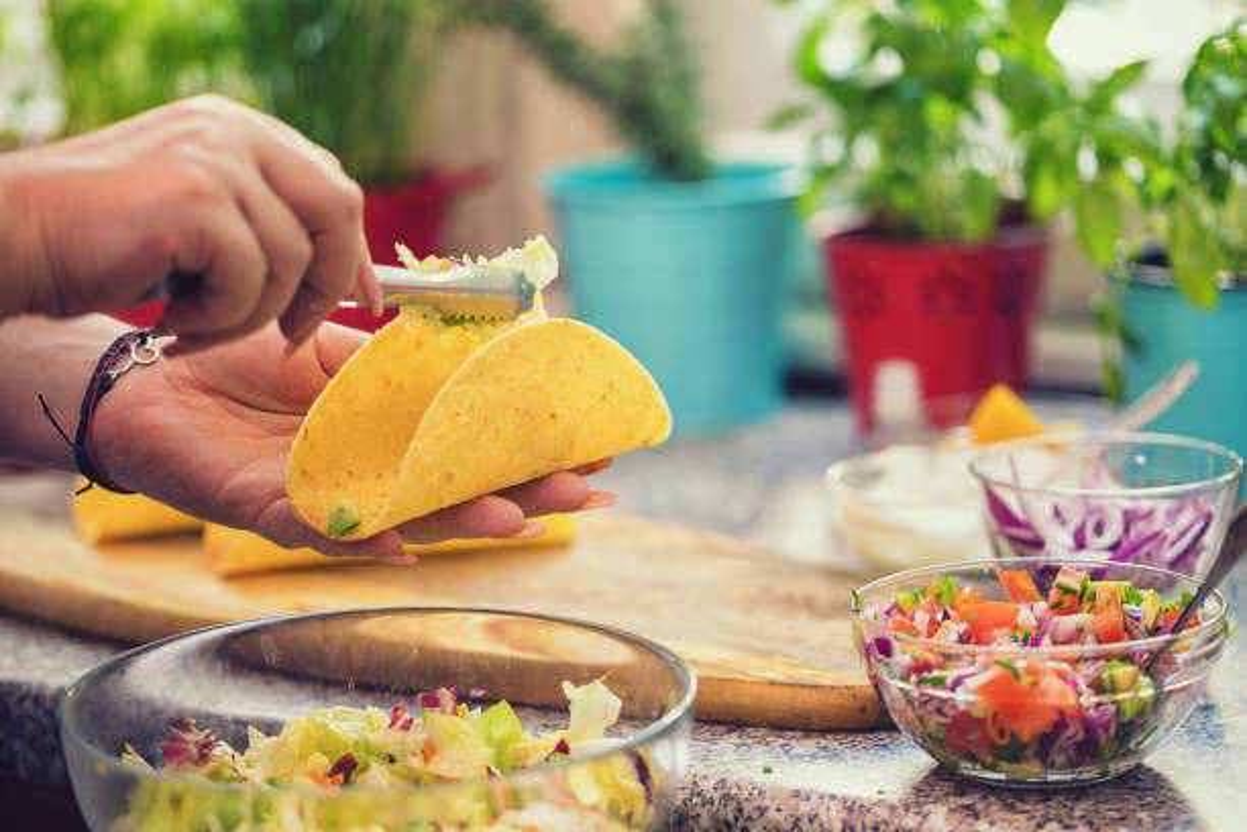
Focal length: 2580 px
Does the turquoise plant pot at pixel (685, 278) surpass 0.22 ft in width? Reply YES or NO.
YES

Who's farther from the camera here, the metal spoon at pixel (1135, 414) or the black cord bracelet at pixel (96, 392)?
the metal spoon

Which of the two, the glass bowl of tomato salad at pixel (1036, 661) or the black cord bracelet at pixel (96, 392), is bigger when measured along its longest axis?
the glass bowl of tomato salad

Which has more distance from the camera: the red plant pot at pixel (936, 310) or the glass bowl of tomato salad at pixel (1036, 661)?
the red plant pot

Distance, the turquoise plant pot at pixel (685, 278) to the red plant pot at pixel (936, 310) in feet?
around 0.5 ft

